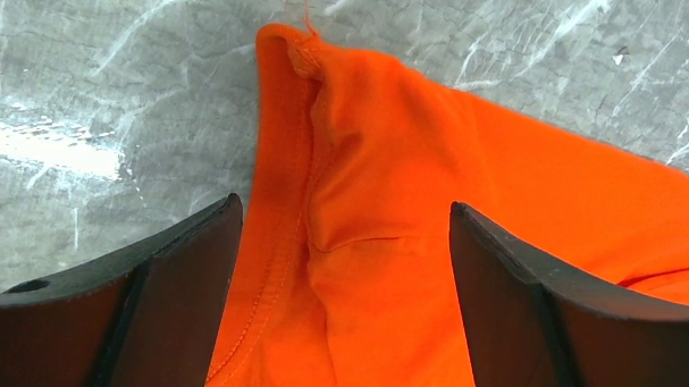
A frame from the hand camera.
Query: how far is the orange cloth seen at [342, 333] away from the gripper tips
Round it. Tell me briefly.
Result: I estimate 13 cm.
